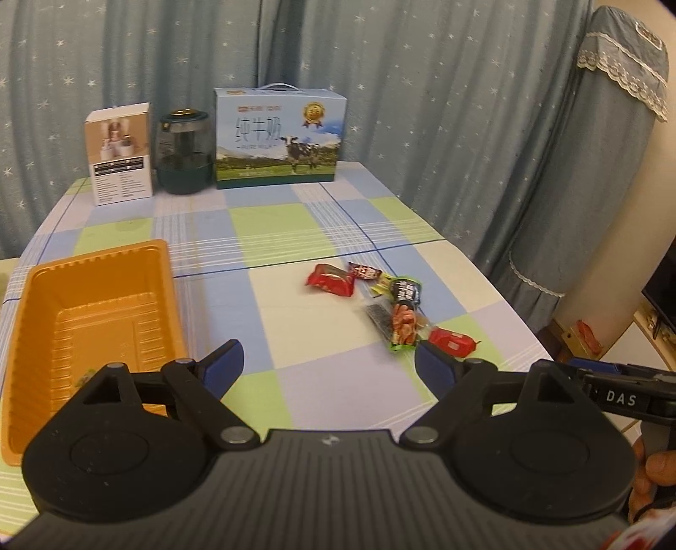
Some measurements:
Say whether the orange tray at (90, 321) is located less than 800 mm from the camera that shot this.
yes
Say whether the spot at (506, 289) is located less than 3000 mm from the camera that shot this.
yes
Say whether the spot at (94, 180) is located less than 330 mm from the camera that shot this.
no
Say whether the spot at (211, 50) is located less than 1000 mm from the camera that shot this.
yes
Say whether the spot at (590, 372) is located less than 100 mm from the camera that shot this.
no
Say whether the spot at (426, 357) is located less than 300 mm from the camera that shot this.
yes
